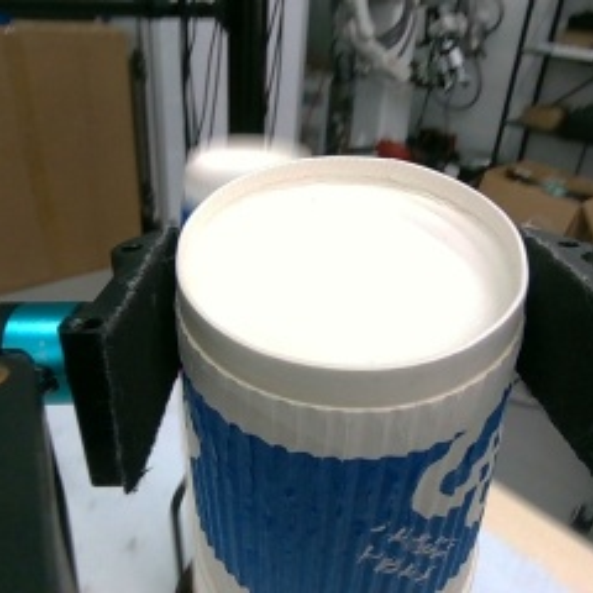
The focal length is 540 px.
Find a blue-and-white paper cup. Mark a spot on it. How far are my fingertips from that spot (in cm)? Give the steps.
Where the fingertips would meet: pixel (343, 326), depth ≈ 11.2 cm
Blue-and-white paper cup: pixel (354, 260), depth ≈ 9.3 cm
Ahead = object depth - fingertip depth = 9.3 - 11.2 = -1.9 cm
Right of the fingertips ≈ 0.0 cm
Down from the fingertips ≈ -1.3 cm
Distance = sqrt(ahead^2 + right^2 + down^2) = sqrt((-1.9)^2 + 0.0^2 + (-1.3)^2) = 2.3 cm
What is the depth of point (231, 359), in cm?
7.9
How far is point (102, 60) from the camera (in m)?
1.87
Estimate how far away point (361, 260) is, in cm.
9.3
